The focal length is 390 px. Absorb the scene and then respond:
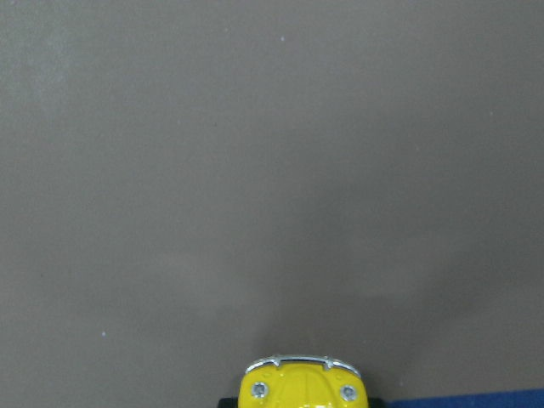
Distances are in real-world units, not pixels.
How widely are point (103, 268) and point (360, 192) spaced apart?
118 mm

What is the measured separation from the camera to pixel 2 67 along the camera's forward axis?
173 mm

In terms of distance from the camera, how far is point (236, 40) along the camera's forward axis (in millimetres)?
178

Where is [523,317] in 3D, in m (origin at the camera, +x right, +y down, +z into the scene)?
(0.114, 0.051, 0.178)

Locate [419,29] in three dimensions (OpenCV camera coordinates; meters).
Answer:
(0.068, -0.082, 0.182)

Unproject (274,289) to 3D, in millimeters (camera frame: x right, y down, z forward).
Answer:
(1, 37, 174)

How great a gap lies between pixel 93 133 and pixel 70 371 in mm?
104

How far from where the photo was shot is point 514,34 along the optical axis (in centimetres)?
18.5

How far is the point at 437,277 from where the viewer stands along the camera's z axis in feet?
0.581

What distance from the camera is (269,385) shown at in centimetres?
13.9

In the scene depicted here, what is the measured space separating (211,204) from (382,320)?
0.092 meters

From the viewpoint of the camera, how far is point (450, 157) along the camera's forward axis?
0.180 metres

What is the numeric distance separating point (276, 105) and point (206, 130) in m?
0.033

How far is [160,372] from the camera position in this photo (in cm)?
17.0

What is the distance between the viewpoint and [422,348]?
175 millimetres

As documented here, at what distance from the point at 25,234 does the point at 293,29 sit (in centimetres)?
14.9

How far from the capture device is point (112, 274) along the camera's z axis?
0.561 feet

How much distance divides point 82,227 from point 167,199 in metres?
0.038
